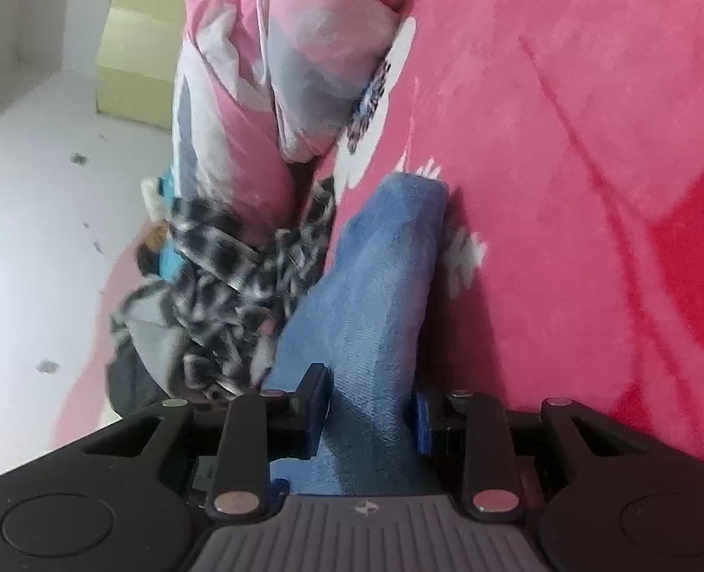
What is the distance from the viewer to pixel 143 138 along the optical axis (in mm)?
2271

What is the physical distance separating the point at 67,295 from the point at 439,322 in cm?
183.9

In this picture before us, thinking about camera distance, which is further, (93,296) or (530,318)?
(93,296)

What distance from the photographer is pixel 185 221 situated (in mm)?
663

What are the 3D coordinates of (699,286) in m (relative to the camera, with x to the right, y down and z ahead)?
(0.073, 0.001, 0.072)

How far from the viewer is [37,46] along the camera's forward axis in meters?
2.172

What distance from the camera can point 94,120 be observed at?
2.212 metres

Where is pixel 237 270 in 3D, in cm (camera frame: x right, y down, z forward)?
(-17.5, -2.3, 66.4)

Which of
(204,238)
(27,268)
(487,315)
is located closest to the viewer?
(487,315)

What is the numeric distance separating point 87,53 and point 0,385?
2.228m

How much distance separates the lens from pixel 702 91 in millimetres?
77

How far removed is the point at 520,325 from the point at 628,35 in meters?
0.104

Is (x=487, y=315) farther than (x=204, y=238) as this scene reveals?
No

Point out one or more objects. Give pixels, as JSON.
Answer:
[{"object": "jeans", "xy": [371, 312]}]

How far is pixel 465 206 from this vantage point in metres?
0.193

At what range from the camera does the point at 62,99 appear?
7.265 feet

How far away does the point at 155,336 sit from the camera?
71.4cm

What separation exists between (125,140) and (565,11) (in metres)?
2.596
